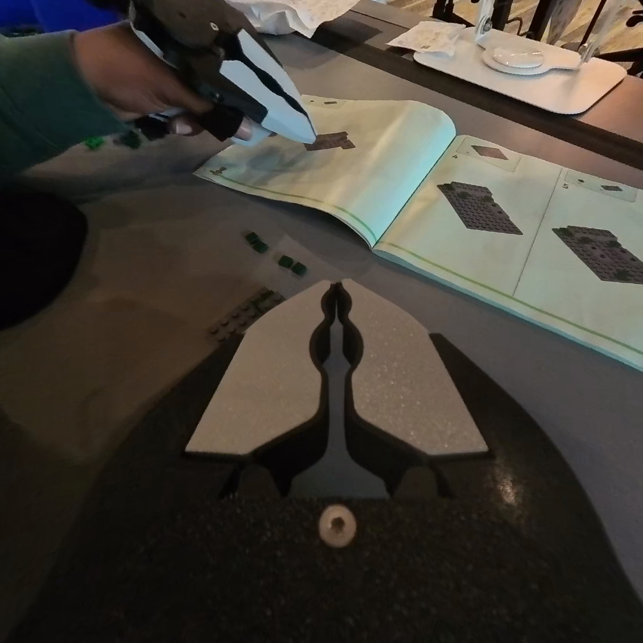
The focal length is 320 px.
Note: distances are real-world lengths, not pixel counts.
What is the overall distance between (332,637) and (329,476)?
0.415 feet

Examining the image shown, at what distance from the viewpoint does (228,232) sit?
0.253 metres

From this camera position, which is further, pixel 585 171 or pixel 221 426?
pixel 585 171

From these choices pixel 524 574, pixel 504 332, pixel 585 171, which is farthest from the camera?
pixel 585 171

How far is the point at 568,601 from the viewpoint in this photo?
4.3 centimetres

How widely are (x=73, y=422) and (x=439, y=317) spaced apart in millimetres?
222

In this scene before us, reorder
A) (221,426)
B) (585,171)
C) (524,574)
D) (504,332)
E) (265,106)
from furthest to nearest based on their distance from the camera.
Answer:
1. (585,171)
2. (265,106)
3. (504,332)
4. (221,426)
5. (524,574)

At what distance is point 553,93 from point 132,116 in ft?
1.429

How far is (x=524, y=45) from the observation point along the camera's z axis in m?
0.393

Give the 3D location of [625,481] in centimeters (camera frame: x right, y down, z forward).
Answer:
(14.8, 7.6, 15.0)

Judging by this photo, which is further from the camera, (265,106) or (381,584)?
(265,106)

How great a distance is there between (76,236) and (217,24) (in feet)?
0.624

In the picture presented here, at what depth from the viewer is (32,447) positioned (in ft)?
0.591

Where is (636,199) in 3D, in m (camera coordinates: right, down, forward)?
(0.261, -0.102, 0.243)

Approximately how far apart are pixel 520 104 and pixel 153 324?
1.407ft

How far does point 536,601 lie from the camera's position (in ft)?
0.141

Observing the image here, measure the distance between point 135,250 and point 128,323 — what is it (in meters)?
0.067

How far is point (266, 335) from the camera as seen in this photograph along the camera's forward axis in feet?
0.317

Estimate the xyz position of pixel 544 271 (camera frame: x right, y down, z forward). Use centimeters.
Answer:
(15.7, -3.6, 21.2)

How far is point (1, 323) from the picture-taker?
0.714 feet

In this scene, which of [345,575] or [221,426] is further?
[221,426]

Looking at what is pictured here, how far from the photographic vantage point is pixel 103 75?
0.746 feet

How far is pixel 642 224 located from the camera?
9.00 inches
